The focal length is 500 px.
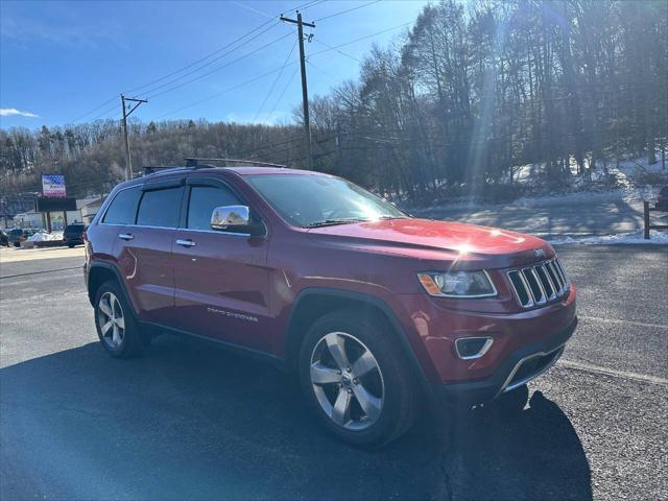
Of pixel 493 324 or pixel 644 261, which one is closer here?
pixel 493 324

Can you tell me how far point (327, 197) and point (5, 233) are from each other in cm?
5903

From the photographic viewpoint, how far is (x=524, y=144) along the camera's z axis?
44.8 meters

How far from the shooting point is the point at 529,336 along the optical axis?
9.25 ft

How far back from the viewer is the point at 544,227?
21.7 meters

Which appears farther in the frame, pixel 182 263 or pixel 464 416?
pixel 182 263

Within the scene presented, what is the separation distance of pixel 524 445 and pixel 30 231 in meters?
74.4

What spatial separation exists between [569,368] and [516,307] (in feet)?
6.54

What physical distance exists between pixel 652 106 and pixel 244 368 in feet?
138

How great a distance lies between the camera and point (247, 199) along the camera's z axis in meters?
3.80

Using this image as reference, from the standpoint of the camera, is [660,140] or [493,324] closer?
[493,324]

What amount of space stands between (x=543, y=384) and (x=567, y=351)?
0.99 metres

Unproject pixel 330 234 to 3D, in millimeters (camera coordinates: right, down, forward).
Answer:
(-24, -107, 3312)

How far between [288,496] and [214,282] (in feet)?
5.71

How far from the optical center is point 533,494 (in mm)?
2572

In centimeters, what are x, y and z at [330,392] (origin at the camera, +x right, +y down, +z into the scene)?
(-2, 93, 328)

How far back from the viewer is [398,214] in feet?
14.8

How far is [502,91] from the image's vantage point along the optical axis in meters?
44.8

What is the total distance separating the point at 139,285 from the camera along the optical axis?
475 centimetres

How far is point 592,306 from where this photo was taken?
6.56 meters

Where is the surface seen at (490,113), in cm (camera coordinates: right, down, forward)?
(1417, -1246, 4566)

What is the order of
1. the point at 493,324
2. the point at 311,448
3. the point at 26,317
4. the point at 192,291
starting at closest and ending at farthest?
the point at 493,324
the point at 311,448
the point at 192,291
the point at 26,317

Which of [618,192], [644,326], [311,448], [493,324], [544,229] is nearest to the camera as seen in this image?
[493,324]
